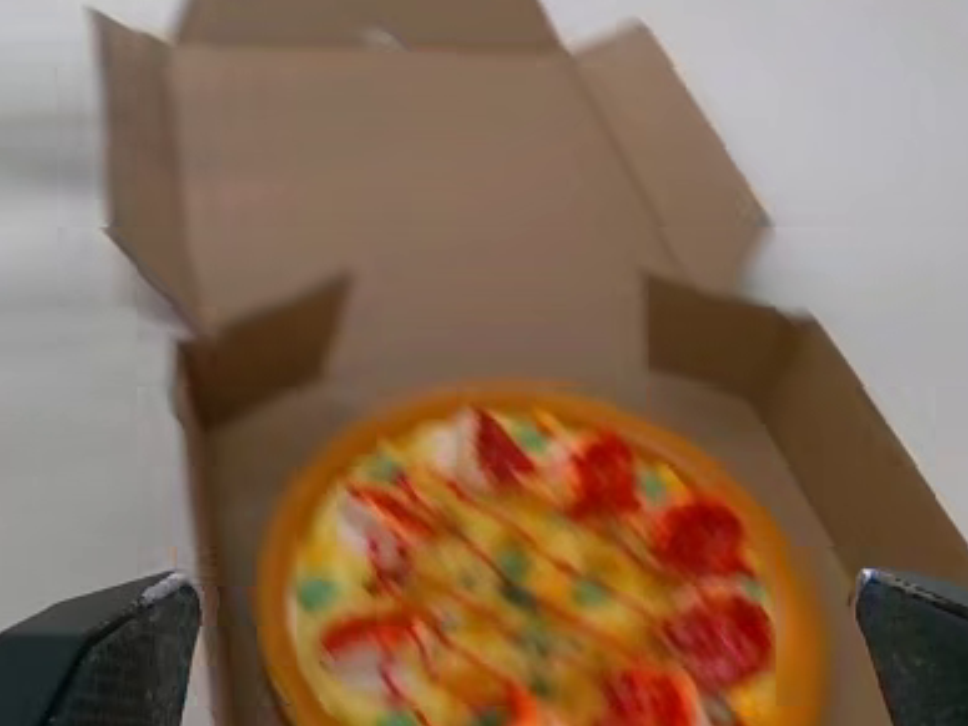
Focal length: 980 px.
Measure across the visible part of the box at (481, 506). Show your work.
Real size ≈ 21.9 cm
Opposite edges: (203, 557), (888, 433)
Size in pixels = √((888 - 203)² + (557 - 433)²) = 696 px
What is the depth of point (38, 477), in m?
0.303
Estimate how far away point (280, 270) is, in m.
0.375
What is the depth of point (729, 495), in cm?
29.9
